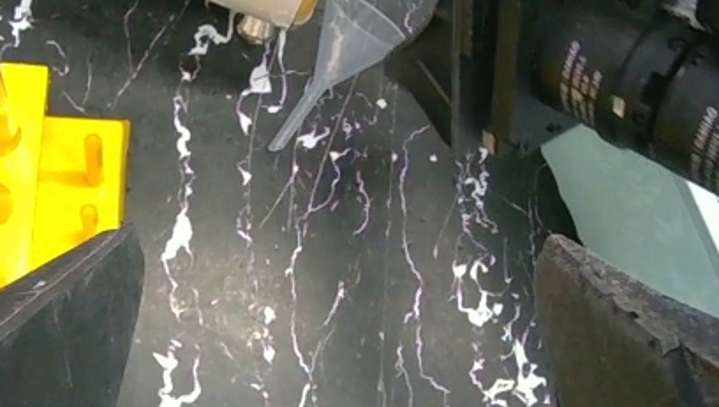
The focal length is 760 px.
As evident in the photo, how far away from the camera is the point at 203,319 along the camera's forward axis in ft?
1.423

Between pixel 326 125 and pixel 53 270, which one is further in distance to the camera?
pixel 326 125

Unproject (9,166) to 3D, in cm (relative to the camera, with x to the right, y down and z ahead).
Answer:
(-15.5, -1.6, 33.2)

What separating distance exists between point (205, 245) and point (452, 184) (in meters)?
0.163

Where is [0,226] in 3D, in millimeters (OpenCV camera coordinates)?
(-157, 10, 330)

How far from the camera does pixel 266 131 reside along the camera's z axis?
1.536ft

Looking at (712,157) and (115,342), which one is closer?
(115,342)

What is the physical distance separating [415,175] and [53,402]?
0.393 metres

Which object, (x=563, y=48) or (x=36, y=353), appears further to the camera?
(x=563, y=48)

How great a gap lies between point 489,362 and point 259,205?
0.171 meters

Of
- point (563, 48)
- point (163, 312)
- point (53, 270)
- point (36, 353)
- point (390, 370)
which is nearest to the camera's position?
point (36, 353)

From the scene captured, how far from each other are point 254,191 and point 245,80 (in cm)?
7.1

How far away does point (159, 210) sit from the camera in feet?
1.438

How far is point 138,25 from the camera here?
45.8 cm

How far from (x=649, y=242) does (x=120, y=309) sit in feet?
1.176

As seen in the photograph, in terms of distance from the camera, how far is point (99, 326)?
12.8 centimetres

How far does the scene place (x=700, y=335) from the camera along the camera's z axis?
3.78 inches

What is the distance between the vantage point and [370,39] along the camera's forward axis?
50.1cm

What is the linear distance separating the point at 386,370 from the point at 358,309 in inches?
1.56

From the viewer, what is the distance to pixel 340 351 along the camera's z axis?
0.453 metres

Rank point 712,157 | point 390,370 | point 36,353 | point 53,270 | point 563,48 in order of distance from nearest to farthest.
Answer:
point 36,353
point 53,270
point 712,157
point 563,48
point 390,370

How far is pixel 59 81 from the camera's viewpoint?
1.431 ft

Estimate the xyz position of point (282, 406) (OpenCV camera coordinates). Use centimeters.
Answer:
(-4.4, 11.4, 43.7)
